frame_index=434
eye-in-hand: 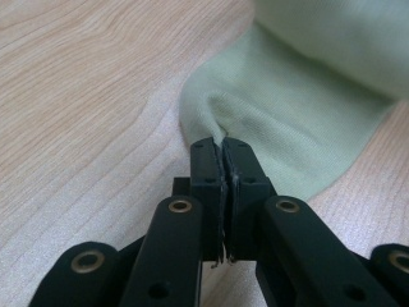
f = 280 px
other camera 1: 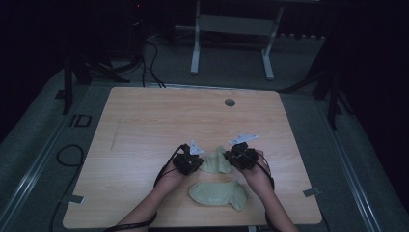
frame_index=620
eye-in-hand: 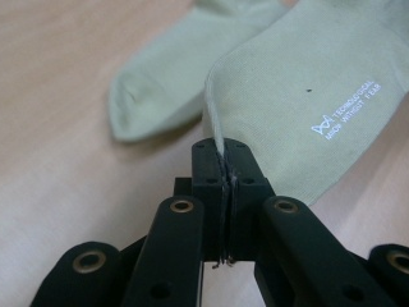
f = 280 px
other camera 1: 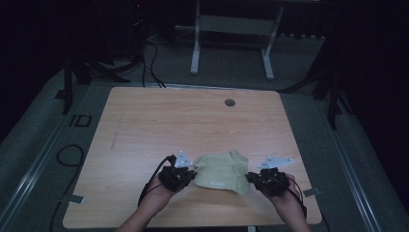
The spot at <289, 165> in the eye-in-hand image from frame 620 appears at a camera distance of 10.7cm.
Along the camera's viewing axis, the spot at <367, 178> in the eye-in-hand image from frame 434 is 11.8cm out.
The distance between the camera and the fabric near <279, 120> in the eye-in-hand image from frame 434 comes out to 10.6cm.
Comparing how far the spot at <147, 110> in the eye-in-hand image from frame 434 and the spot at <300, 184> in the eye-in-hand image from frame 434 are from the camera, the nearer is the spot at <300, 184> in the eye-in-hand image from frame 434.
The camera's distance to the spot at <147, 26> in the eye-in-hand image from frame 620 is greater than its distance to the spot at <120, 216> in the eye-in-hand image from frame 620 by 6.9cm.
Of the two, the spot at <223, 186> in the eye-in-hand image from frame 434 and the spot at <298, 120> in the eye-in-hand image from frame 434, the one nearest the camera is the spot at <223, 186> in the eye-in-hand image from frame 434.
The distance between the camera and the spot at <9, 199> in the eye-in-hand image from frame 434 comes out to 10.6cm.
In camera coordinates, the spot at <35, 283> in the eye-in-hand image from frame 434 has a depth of 9.4cm.
